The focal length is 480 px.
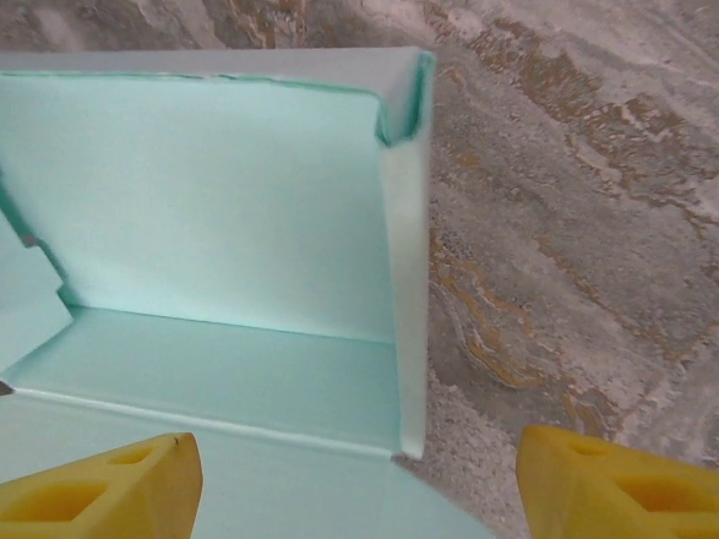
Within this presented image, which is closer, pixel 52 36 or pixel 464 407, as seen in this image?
pixel 464 407

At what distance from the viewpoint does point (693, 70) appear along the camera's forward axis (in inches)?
8.35

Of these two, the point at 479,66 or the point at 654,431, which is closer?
the point at 654,431

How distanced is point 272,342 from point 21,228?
0.320 feet

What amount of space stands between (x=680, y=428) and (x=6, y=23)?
0.346m

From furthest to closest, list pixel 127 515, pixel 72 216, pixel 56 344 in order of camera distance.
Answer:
pixel 56 344 > pixel 72 216 > pixel 127 515

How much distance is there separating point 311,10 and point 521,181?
0.405ft

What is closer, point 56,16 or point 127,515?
point 127,515

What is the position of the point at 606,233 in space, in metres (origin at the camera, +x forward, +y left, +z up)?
(0.203, -0.105, 0.015)

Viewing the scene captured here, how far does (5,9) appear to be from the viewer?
223mm

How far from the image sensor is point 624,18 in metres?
0.216

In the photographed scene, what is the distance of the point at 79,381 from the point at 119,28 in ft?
0.527

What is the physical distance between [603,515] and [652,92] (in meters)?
0.209

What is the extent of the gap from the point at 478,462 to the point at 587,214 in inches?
4.45

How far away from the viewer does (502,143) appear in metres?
0.209

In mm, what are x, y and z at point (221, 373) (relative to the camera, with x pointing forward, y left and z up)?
(175, 51, -38)

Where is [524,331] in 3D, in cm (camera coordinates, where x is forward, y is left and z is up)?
(19.8, -6.8, -2.6)

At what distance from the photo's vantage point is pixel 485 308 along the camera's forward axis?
0.655 feet

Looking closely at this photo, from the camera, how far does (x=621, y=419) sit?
0.632ft

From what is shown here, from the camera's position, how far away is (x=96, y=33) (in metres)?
0.220

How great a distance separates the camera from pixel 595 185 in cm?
20.6

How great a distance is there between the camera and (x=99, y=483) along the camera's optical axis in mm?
71

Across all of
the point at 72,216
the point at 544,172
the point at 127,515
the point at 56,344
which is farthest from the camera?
the point at 544,172
